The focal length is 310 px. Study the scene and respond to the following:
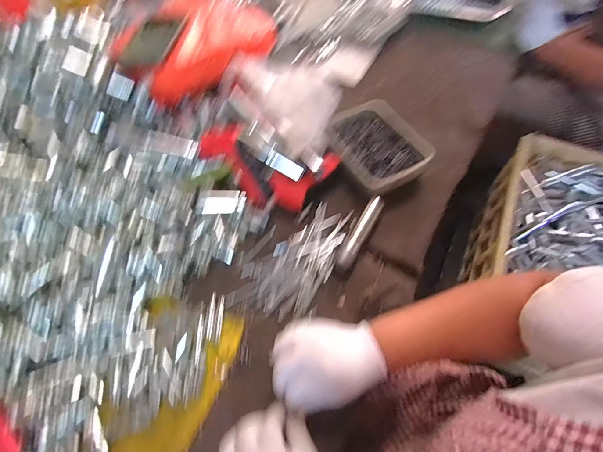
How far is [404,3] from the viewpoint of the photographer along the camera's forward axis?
35.16 inches

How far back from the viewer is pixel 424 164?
0.508 metres

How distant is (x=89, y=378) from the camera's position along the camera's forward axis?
0.403 m

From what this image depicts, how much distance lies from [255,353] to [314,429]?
0.218m

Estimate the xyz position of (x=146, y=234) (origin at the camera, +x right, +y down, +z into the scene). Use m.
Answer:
(-0.226, 0.013, 0.455)

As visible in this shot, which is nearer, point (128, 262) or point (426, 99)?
point (128, 262)

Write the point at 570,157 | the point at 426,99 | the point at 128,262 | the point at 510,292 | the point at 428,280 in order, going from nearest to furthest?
the point at 510,292, the point at 128,262, the point at 426,99, the point at 570,157, the point at 428,280

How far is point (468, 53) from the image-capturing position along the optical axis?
85.3 centimetres

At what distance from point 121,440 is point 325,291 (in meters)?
0.314

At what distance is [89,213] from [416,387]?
553mm

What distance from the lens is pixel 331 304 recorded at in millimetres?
446

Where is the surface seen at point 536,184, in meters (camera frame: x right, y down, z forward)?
(0.536, -0.095, 0.710)

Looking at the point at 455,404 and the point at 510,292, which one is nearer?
the point at 510,292

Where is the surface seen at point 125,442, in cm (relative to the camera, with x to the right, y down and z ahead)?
(-21.5, 26.5, 38.1)

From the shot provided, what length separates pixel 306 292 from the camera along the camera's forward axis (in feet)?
1.479

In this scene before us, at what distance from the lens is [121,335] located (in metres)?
0.424

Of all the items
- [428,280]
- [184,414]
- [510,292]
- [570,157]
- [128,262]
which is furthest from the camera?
[428,280]

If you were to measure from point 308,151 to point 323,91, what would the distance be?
9.8 centimetres

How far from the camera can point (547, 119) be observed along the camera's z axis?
0.926 metres

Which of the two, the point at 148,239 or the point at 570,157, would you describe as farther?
the point at 570,157

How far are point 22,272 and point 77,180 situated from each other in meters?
0.141

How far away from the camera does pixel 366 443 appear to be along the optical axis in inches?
20.23

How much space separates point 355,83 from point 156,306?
623mm
